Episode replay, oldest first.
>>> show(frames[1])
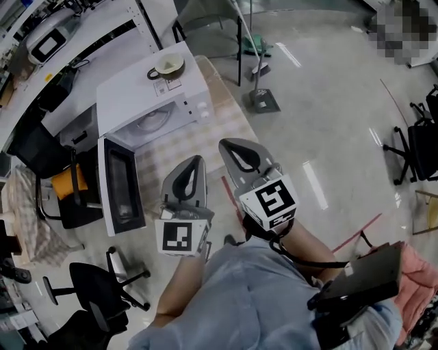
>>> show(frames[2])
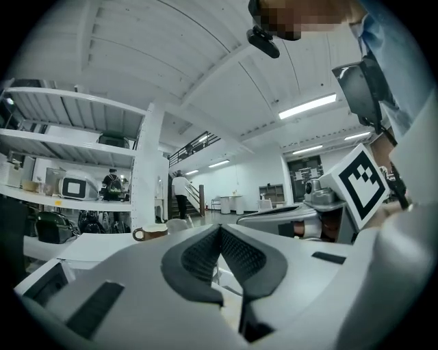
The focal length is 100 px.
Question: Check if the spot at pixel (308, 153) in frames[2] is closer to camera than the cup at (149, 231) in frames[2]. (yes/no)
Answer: no

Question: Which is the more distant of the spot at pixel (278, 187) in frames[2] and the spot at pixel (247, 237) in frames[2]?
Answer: The spot at pixel (278, 187) in frames[2] is more distant.

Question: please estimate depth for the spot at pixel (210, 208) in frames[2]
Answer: About 4.92 meters.

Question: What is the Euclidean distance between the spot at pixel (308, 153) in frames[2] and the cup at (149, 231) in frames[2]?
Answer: approx 6.34 meters

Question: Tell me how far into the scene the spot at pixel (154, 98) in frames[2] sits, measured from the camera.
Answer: That's 1.29 meters.

